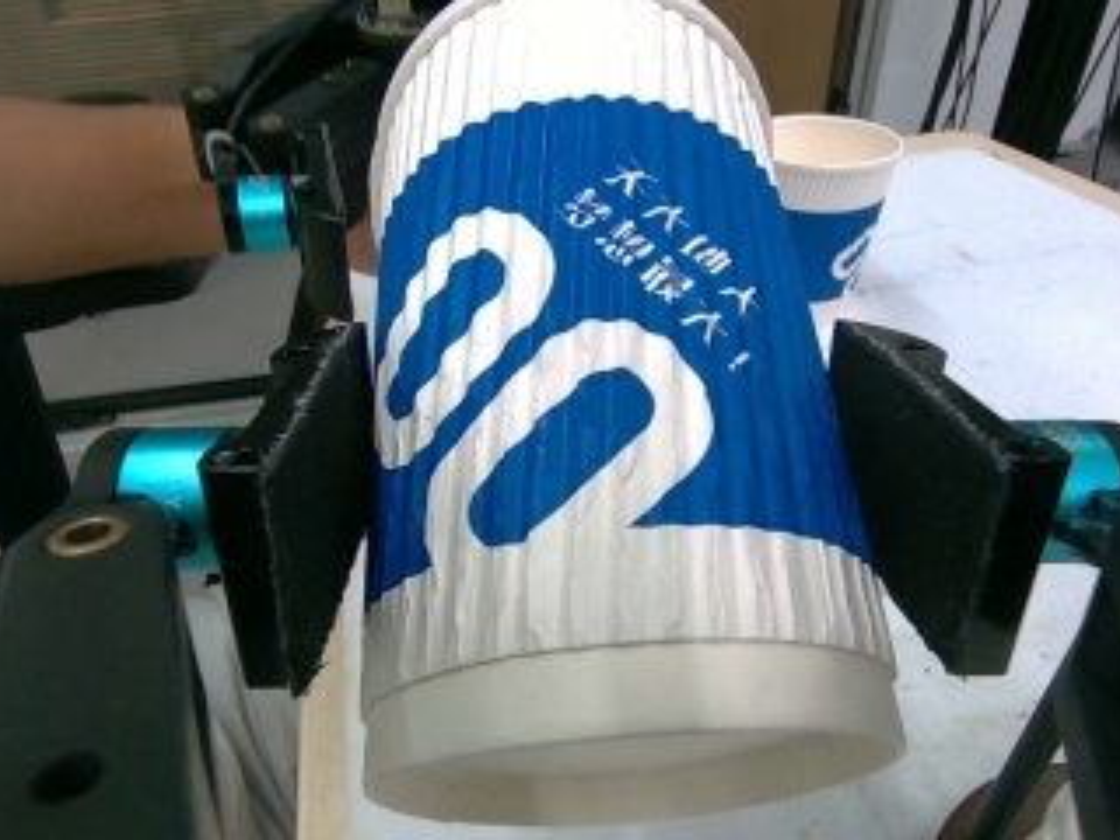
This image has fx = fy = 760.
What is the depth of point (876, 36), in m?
1.898
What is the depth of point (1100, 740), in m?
0.064
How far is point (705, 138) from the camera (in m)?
0.093
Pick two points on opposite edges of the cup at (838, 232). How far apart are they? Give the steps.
Physical size ~ 9.4 cm
Edges: (838, 117), (838, 299)
Size in the image = 299 - 117 = 182 px
